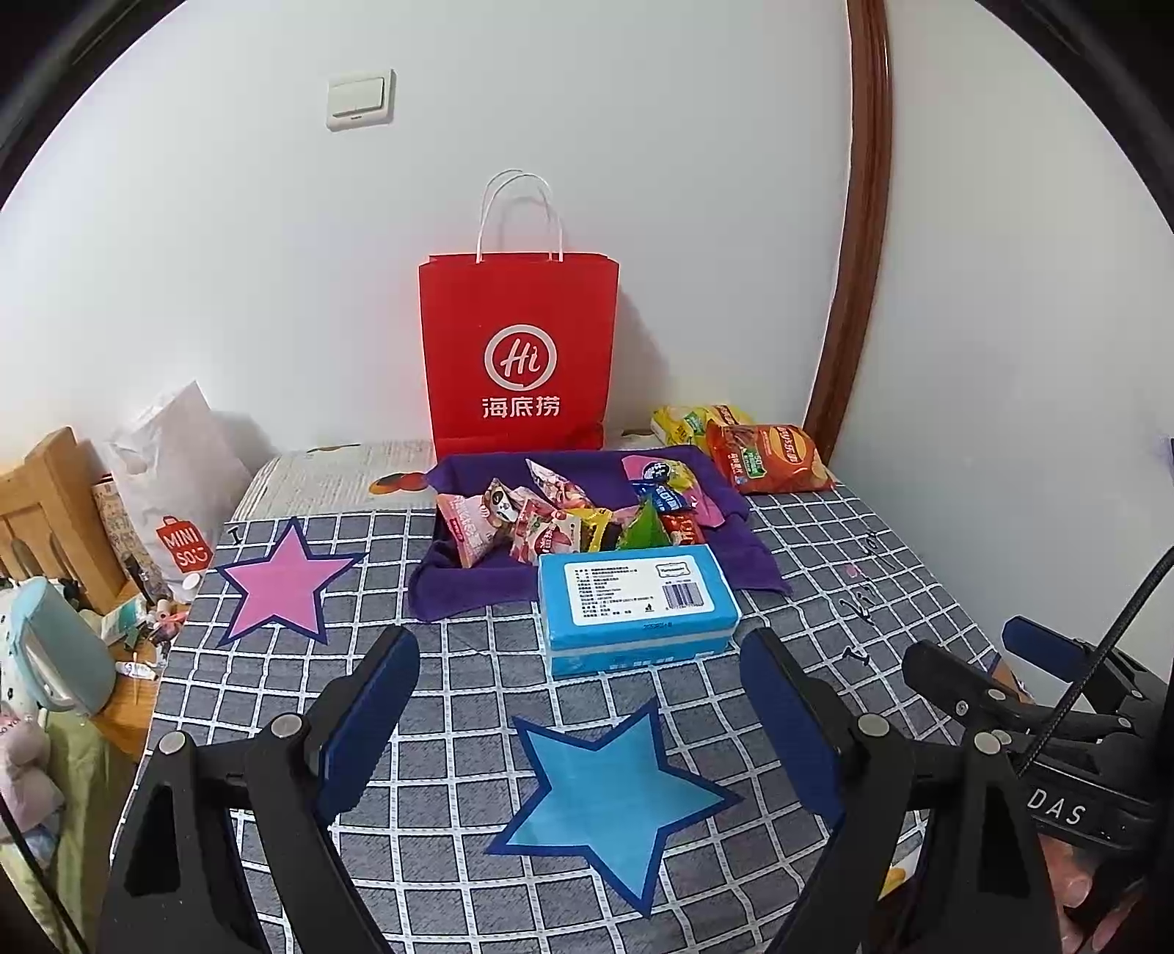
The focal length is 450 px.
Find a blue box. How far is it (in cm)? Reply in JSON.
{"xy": [629, 607], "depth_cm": 34.2}
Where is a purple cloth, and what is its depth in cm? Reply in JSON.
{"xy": [442, 591], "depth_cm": 38.4}
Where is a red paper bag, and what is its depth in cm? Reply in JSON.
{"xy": [519, 329], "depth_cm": 48.2}
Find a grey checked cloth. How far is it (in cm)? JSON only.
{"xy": [454, 776], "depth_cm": 26.6}
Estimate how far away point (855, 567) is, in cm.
47.2
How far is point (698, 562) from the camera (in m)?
0.38
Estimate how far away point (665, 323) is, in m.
0.64
